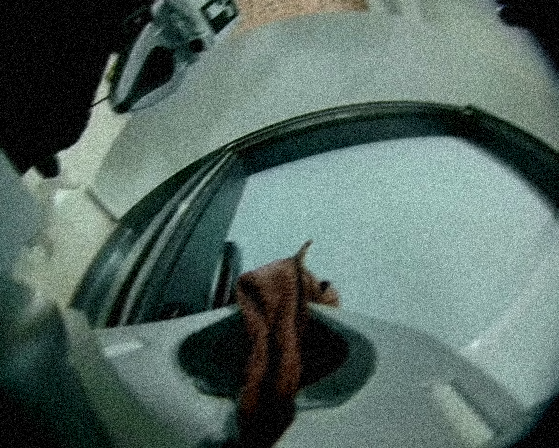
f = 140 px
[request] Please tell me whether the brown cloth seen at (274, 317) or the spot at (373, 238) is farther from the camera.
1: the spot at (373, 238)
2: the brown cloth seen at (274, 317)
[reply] 1: the spot at (373, 238)
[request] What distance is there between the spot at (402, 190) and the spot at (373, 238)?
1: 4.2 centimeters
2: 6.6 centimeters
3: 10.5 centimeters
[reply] 3: 10.5 centimeters
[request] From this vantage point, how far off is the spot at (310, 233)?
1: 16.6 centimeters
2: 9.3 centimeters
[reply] 1: 16.6 centimeters
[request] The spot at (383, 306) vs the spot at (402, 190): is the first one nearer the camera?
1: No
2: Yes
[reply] 2: Yes
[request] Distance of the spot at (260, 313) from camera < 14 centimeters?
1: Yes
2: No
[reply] 1: Yes
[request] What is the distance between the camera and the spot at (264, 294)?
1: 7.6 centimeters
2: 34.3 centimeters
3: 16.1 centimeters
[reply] 1: 7.6 centimeters
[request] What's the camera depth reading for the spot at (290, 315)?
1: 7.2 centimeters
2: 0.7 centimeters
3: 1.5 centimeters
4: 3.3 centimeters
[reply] 1: 7.2 centimeters
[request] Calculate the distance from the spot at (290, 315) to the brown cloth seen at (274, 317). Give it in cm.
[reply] 0.9 centimeters.
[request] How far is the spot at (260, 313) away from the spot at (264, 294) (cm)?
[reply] 1.2 centimeters.
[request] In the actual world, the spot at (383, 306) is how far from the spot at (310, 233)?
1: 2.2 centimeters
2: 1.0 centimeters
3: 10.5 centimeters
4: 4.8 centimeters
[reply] 3: 10.5 centimeters
